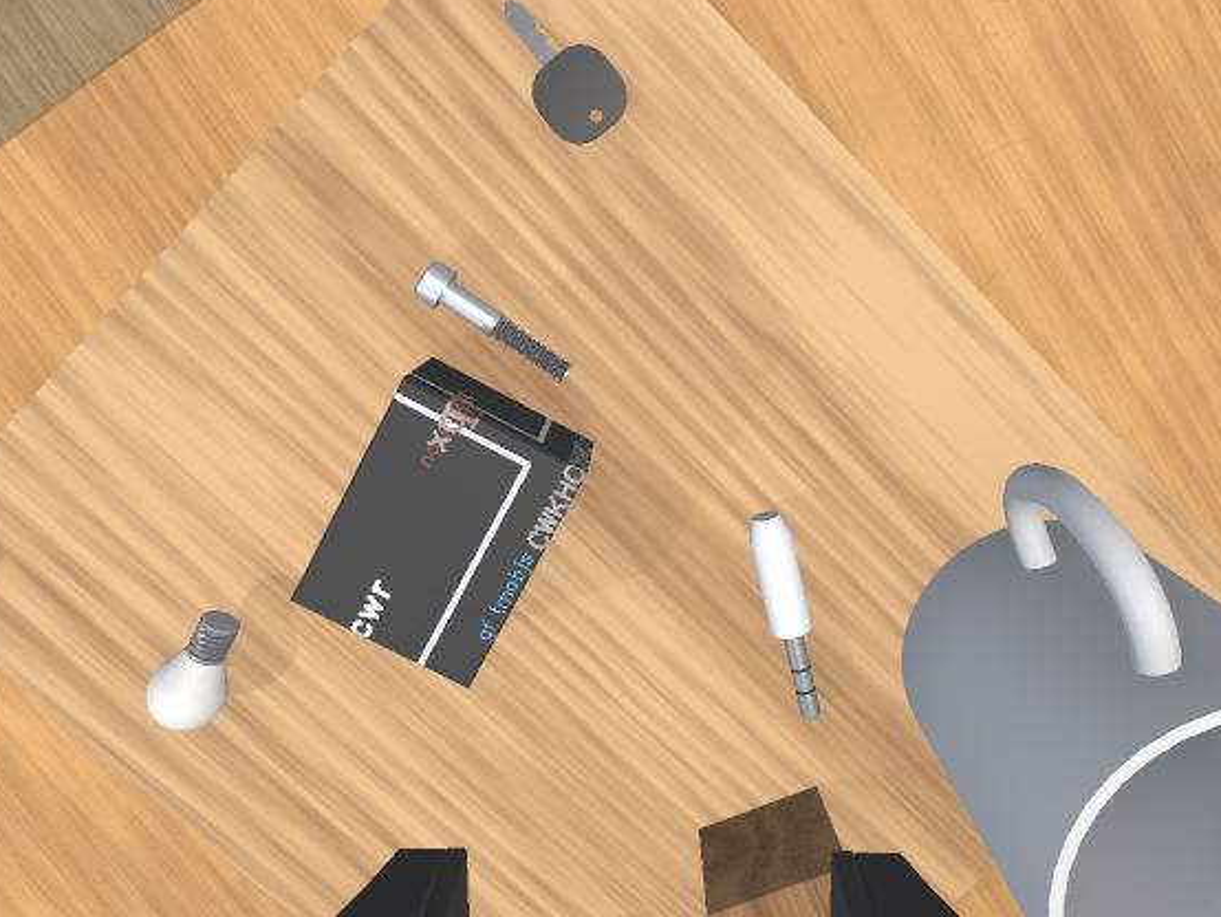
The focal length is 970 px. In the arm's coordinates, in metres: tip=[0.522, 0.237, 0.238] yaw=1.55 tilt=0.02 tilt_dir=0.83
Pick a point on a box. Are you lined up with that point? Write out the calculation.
Box: pixel (444, 521)
Going straight down, the gripper lands at: (642, 432)
Error right in the image ≈ -0.055 m
Error up in the image ≈ -0.016 m
Image right, in the arm's axes = (cos(yaw), sin(yaw)) = (cos(1.55), sin(1.55)) = (0.021, 1.000)
Image up, in the arm's axes = (-sin(yaw), cos(yaw)) = (-1.000, 0.021)
Move = error right * image right + error up * image up = -0.055 * (0.021, 1.000) + (-0.016) * (-1.000, 0.021) = (0.015, -0.055) m
Target = tip + move = (0.522, 0.237) + (0.015, -0.055) = (0.537, 0.182) m
Distance to move = sqrt(0.015^2 + (-0.055)^2) = 0.057 m
Lined up (within 0.02 m)? 0.057 >= 0.02, so no
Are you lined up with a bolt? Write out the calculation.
Bolt: pixel (485, 318)
Going straight down, the gripper lands at: (642, 432)
Error right in the image ≈ -0.046 m
Error up in the image ≈ 0.036 m
Image right, in the arm's axes = (cos(yaw), sin(yaw)) = (cos(1.55), sin(1.55)) = (0.021, 1.000)
Image up, in the arm's axes = (-sin(yaw), cos(yaw)) = (-1.000, 0.021)
Move = error right * image right + error up * image up = -0.046 * (0.021, 1.000) + 0.036 * (-1.000, 0.021) = (-0.037, -0.045) m
Target = tip + move = (0.522, 0.237) + (-0.037, -0.045) = (0.485, 0.192) m
Distance to move = sqrt((-0.037)^2 + (-0.045)^2) = 0.058 m
Lined up (within 0.02 m)? 0.058 >= 0.02, so no
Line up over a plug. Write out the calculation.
Plug: pixel (785, 600)
Going straight down, the gripper lands at: (642, 432)
Error right in the image ≈ 0.043 m
Error up in the image ≈ -0.049 m
Image right, in the arm's axes = (cos(yaw), sin(yaw)) = (cos(1.55), sin(1.55)) = (0.021, 1.000)
Image up, in the arm's axes = (-sin(yaw), cos(yaw)) = (-1.000, 0.021)
Move = error right * image right + error up * image up = 0.043 * (0.021, 1.000) + (-0.049) * (-1.000, 0.021) = (0.050, 0.042) m
Target = tip + move = (0.522, 0.237) + (0.050, 0.042) = (0.572, 0.279) m
Distance to move = sqrt(0.050^2 + 0.042^2) = 0.065 m
Lined up to begin with (within 0.02 m)? 0.065 >= 0.02, so no
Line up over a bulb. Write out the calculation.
Bulb: pixel (195, 675)
Going straight down, the gripper lands at: (642, 432)
Error right in the image ≈ -0.135 m
Error up in the image ≈ -0.070 m
Image right, in the arm's axes = (cos(yaw), sin(yaw)) = (cos(1.55), sin(1.55)) = (0.021, 1.000)
Image up, in the arm's axes = (-sin(yaw), cos(yaw)) = (-1.000, 0.021)
Move = error right * image right + error up * image up = -0.135 * (0.021, 1.000) + (-0.070) * (-1.000, 0.021) = (0.067, -0.136) m
Target = tip + move = (0.522, 0.237) + (0.067, -0.136) = (0.589, 0.101) m
Distance to move = sqrt(0.067^2 + (-0.136)^2) = 0.152 m
Lined up to begin with (within 0.02 m)? 0.152 >= 0.02, so no
